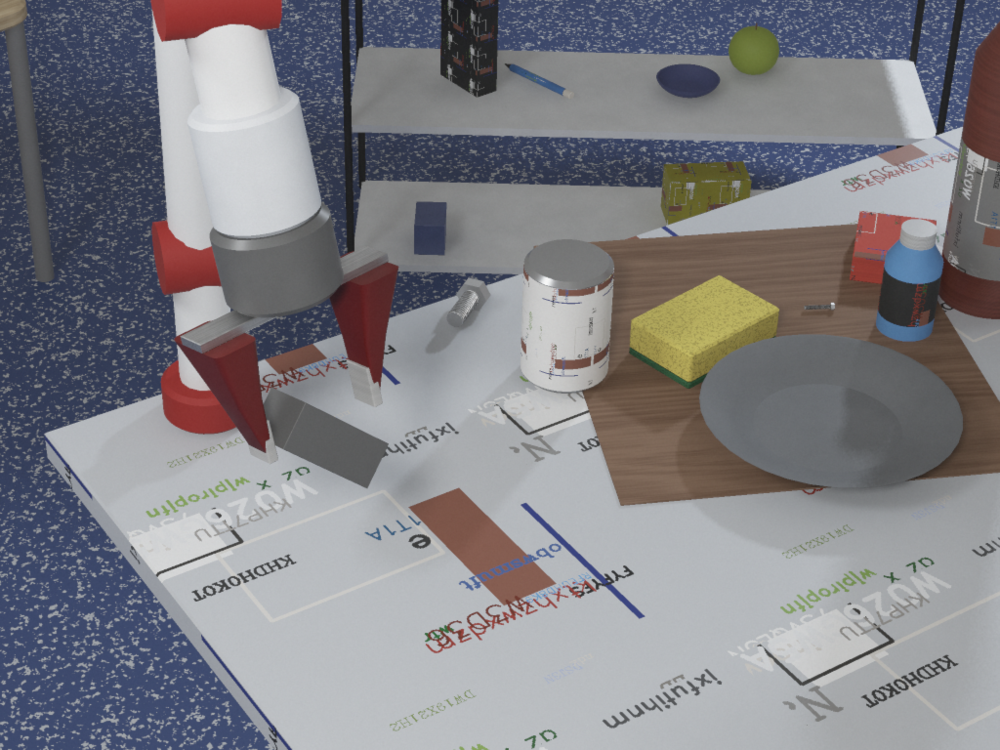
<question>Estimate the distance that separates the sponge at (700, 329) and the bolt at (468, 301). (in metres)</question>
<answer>0.21</answer>
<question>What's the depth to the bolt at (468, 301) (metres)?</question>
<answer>1.83</answer>
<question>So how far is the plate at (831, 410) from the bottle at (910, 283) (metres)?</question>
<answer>0.14</answer>
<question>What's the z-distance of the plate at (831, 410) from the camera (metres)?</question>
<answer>1.72</answer>
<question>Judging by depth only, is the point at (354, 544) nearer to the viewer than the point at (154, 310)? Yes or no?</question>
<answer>Yes</answer>
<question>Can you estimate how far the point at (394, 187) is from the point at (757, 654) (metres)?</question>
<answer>2.06</answer>
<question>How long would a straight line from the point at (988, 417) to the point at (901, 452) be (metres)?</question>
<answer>0.10</answer>
